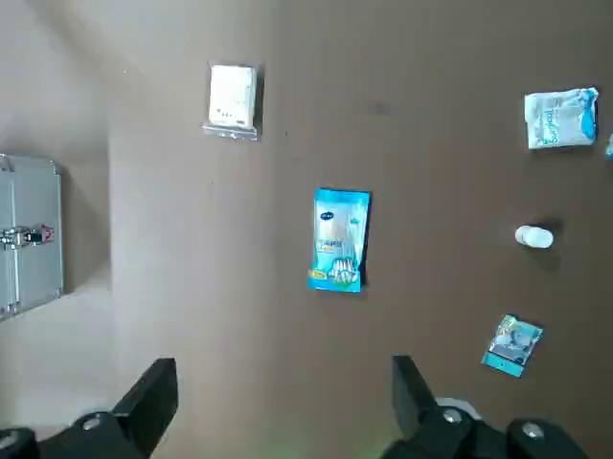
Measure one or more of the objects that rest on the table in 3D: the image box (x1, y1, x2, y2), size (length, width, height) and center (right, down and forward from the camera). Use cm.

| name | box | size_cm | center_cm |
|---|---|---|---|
| white packet | [202, 64, 261, 141] | [11.7, 9.7, 1.9] | [-12.5, -21.6, 62.8] |

